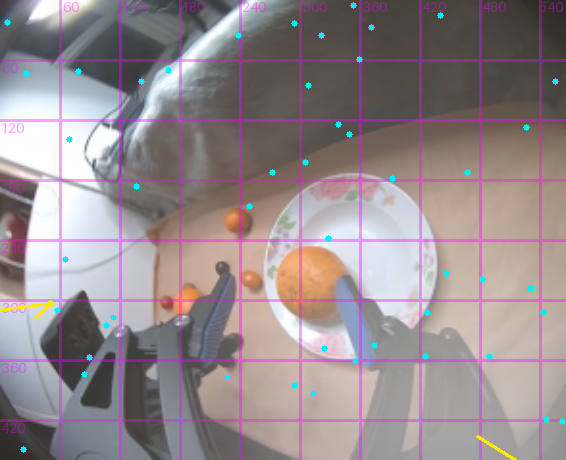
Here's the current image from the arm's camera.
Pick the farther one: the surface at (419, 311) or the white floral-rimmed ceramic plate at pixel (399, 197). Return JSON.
{"estimate": "white floral-rimmed ceramic plate at pixel (399, 197)"}
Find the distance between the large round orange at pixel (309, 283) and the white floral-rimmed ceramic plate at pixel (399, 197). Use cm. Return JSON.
{"estimate_cm": 10.7}
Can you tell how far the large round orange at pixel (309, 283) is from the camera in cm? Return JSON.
{"estimate_cm": 17.2}
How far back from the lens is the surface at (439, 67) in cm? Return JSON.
{"estimate_cm": 10.9}
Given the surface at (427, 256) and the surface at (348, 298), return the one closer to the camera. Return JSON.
{"estimate": "surface at (348, 298)"}
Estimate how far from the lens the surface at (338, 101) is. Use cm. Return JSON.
{"estimate_cm": 16.9}
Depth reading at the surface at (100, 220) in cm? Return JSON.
{"estimate_cm": 38.6}
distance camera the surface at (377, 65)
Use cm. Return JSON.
{"estimate_cm": 12.6}
